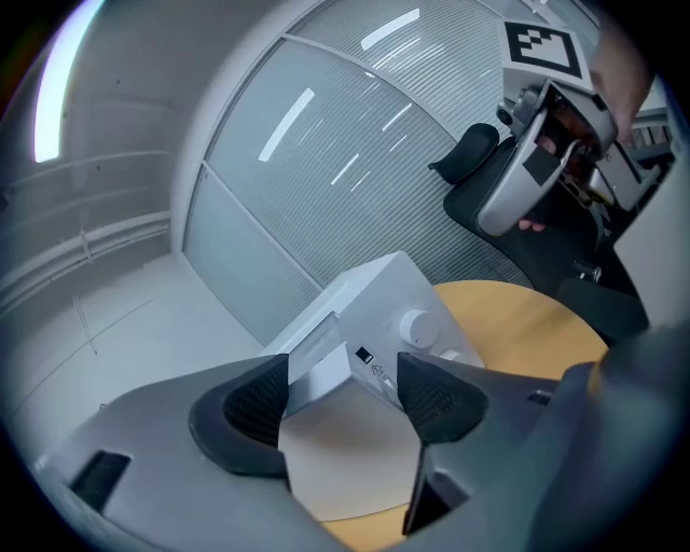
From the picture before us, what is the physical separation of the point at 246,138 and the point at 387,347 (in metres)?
1.333

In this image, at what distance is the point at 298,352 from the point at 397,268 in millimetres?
136

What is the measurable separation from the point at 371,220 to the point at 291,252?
0.536m

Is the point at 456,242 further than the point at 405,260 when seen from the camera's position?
Yes

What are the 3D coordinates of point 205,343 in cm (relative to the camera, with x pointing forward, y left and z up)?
(120.3, 134.4, -66.5)

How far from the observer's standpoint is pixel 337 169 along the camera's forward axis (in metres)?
0.752

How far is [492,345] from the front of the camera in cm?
22.0

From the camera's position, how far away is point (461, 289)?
0.404m

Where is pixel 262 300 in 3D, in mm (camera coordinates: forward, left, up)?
(1239, 682, -215)

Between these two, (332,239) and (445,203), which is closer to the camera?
(445,203)

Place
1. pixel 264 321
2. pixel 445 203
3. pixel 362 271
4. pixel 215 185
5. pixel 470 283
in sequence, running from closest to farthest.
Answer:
pixel 362 271 < pixel 470 283 < pixel 445 203 < pixel 215 185 < pixel 264 321

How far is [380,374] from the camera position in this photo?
0.563 ft

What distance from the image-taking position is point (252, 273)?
1157mm

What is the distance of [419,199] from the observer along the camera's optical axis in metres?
0.711

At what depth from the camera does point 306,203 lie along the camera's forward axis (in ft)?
2.832

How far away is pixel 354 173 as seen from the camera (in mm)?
742

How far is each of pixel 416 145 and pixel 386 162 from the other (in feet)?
0.553

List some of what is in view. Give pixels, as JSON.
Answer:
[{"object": "small label", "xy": [366, 359]}]
